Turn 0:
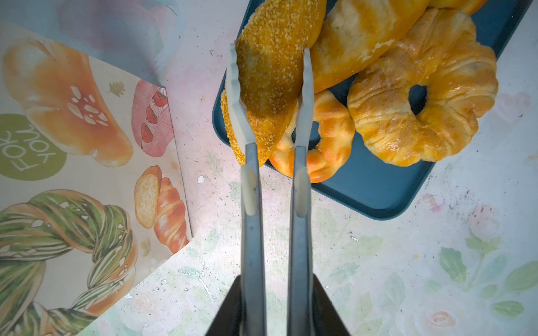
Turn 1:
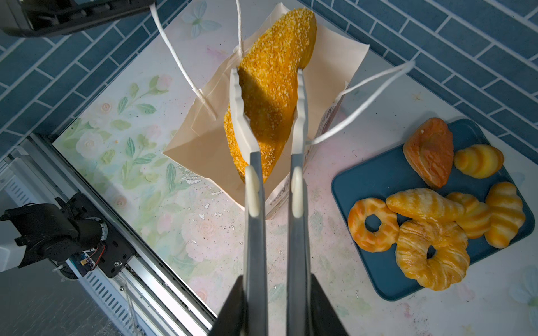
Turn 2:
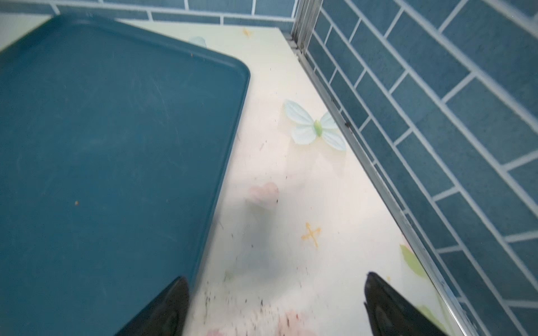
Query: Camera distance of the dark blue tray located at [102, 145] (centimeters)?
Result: 19.7 centimeters.
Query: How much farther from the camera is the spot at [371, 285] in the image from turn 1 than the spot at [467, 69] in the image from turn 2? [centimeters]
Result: 19.8 centimeters.
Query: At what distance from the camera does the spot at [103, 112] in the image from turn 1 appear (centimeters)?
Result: 49.6 centimeters.
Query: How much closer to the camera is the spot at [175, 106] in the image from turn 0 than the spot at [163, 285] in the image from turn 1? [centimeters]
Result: 15.5 centimeters.
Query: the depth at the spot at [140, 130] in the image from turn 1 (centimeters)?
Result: 48.3 centimeters.
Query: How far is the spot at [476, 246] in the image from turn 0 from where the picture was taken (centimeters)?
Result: 24.2 centimeters.
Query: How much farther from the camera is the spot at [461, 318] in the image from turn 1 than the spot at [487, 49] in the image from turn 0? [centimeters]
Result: 21.9 centimeters.
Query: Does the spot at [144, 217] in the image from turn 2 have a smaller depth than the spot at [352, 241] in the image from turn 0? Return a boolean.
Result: True
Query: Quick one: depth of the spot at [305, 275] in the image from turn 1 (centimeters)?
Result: 7.9 centimeters.
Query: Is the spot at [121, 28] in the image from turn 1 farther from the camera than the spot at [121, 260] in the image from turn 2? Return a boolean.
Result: True
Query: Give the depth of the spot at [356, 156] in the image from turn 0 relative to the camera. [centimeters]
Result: 24.2 centimeters.
